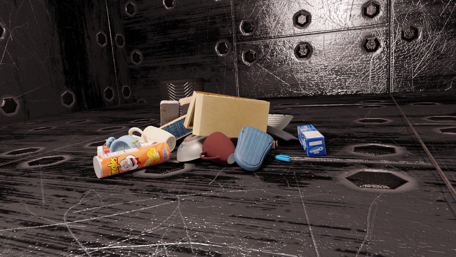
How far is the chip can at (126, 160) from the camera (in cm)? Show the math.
Opposite edges: (93, 168), (169, 150)
True span across the view ≈ 22.7 cm
Apparent span = √((169 - 93)² + (168 - 150)²) = 78 px
Focal length ≈ 330 px
Distance from the camera = focal length · true span / apparent span = 330 · 22.7 / 78 = 96.0 cm
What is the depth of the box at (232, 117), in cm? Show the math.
Opposite edges: (187, 112), (267, 123)
True span across the view ≈ 26.0 cm
Apparent span = √((267 - 187)² + (123 - 112)²) = 81 px
Distance from the camera = focal length · true span / apparent span = 330 · 26.0 / 81 = 105.9 cm
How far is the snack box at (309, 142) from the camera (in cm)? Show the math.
Opposite edges: (309, 124), (313, 155)
True span across the view ≈ 10.2 cm
Apparent span = √((313 - 309)² + (155 - 124)²) = 31 px
Distance from the camera = focal length · true span / apparent span = 330 · 10.2 / 31 = 108.6 cm
